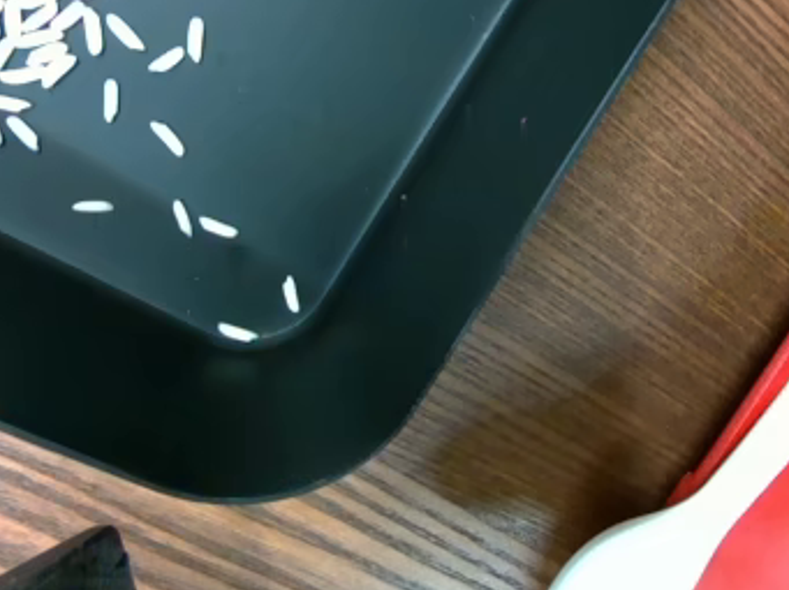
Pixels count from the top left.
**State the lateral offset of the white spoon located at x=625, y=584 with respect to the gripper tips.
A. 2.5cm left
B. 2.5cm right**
B

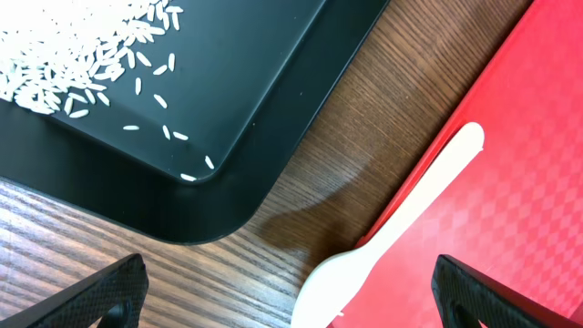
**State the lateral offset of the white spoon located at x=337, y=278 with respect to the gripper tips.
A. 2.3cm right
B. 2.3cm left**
A

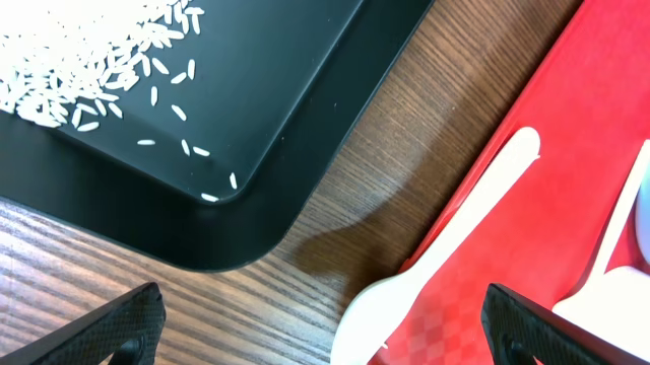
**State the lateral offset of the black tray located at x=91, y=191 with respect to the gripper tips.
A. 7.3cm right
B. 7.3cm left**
B

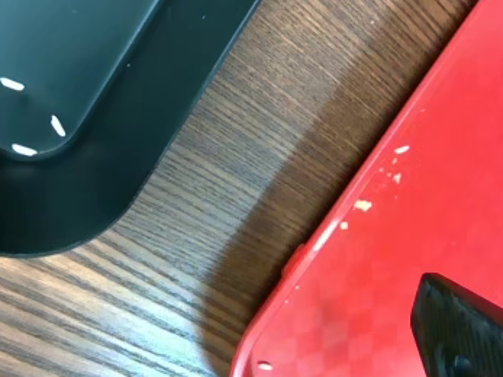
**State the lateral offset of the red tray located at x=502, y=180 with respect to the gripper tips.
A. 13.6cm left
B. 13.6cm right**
B

